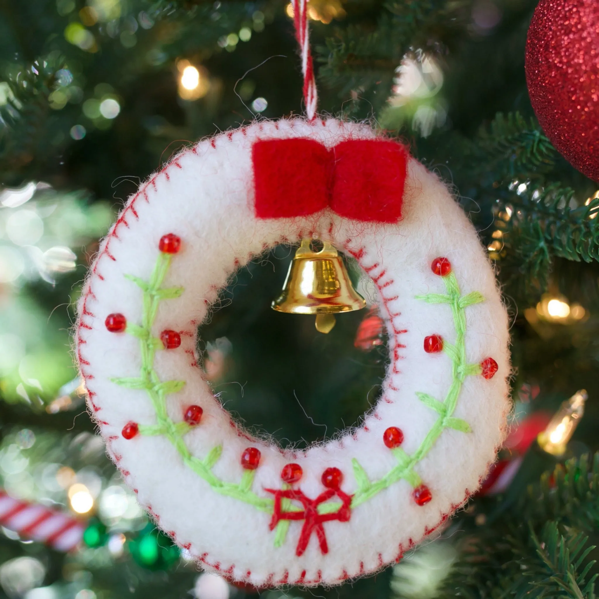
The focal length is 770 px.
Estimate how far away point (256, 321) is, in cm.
24.1
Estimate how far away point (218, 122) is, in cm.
22.3
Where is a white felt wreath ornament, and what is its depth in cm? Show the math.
Pixel: (194, 428)
Opposite edges: (227, 133), (356, 572)
Span in pixels = sqrt((356 - 227)**2 + (572 - 133)**2) = 458 px
Physical span ~ 9.7 cm
Distance from the camera = focal length * physical span / span in pixels = 770 * 9.7 / 458 = 16.3 cm
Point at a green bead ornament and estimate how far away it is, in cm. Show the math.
Pixel: (153, 549)
Opposite edges: (132, 540), (177, 560)
Span in pixels = sqrt((177 - 132)**2 + (560 - 540)**2) = 49 px
Physical span ~ 1.3 cm
Distance from the camera = focal length * physical span / span in pixels = 770 * 1.3 / 49 = 20.4 cm
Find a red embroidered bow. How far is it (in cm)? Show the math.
Pixel: (329, 178)
Opposite edges: (254, 176), (405, 181)
Span in pixels = sqrt((405 - 254)**2 + (181 - 176)**2) = 151 px
Physical span ~ 3.1 cm
Distance from the camera = focal length * physical span / span in pixels = 770 * 3.1 / 151 = 15.8 cm
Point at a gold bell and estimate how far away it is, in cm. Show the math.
Pixel: (317, 287)
Opposite edges: (297, 250), (334, 325)
Span in pixels = sqrt((334 - 297)**2 + (325 - 250)**2) = 84 px
Physical span ~ 1.9 cm
Distance from the camera = focal length * physical span / span in pixels = 770 * 1.9 / 84 = 17.4 cm
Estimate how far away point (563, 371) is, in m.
0.211
